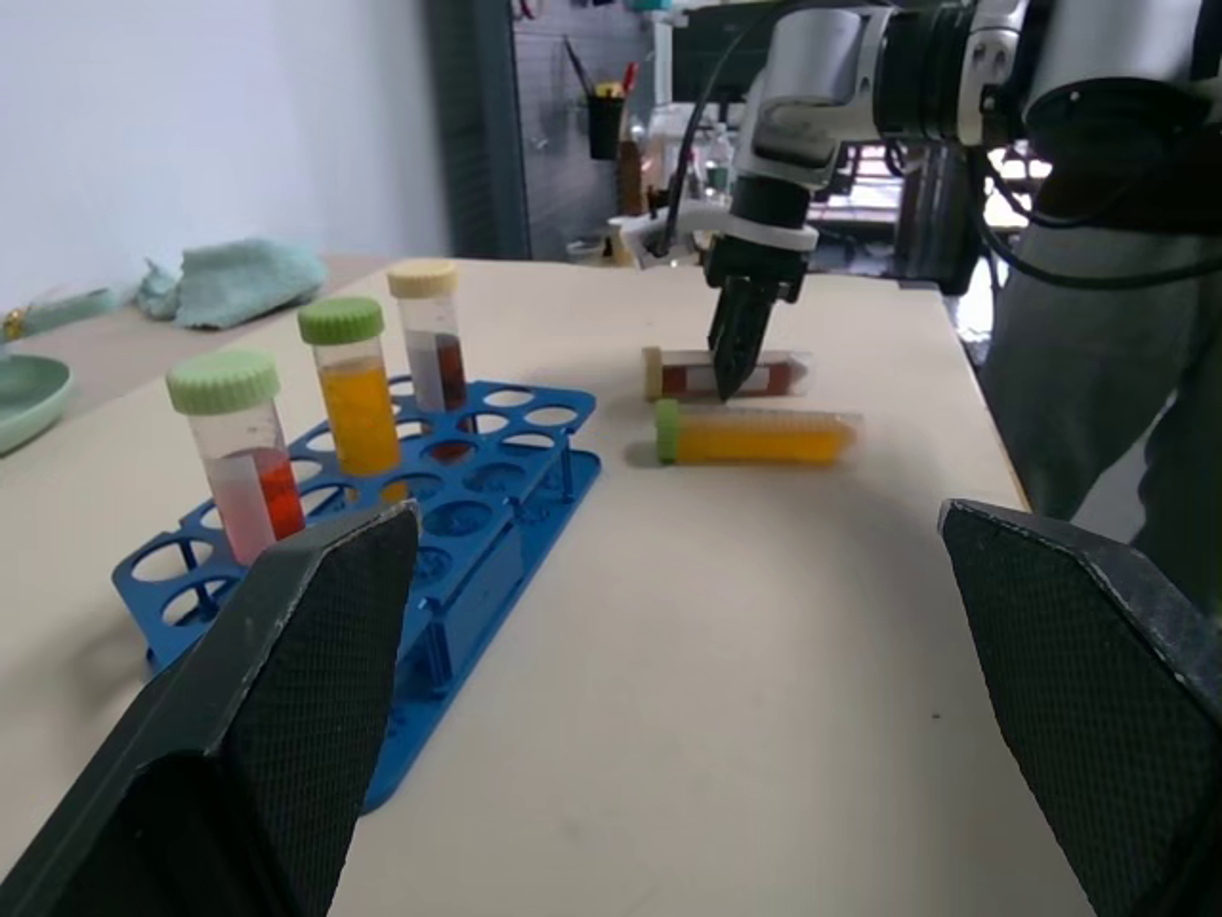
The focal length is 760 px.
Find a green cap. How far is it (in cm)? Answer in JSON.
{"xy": [226, 381], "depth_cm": 24.8}
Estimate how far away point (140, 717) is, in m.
0.060
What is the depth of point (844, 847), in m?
0.222
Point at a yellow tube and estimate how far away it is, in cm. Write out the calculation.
Pixel: (694, 434)
Opposite edges: (657, 431), (856, 434)
Size in pixels = sqrt((856 - 657)**2 + (434 - 431)**2) = 199 px
Real size ~ 11.4 cm
Depth = focal length * real size / size in pixels = 760 * 11.4 / 199 = 43.5 cm
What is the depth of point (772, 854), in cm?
22.1
